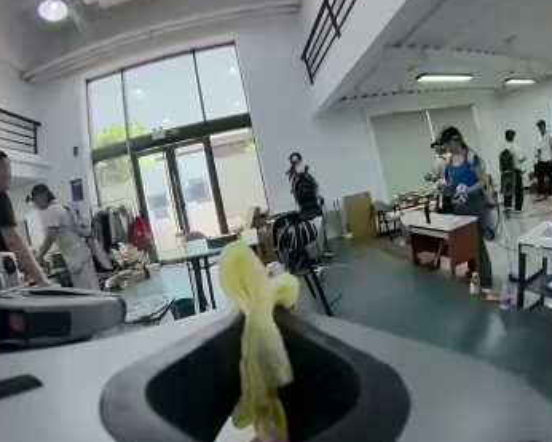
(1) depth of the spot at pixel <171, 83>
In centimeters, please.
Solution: Estimated at 422.8 cm.
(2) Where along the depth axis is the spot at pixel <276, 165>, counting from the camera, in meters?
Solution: Roughly 4.424 m.
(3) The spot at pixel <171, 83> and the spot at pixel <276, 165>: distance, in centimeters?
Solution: Straight line: 282.1 cm.
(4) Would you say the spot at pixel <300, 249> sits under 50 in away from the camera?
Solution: no
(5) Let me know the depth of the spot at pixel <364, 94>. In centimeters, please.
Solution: 431.8 cm.
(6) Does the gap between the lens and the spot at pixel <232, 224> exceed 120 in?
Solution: yes
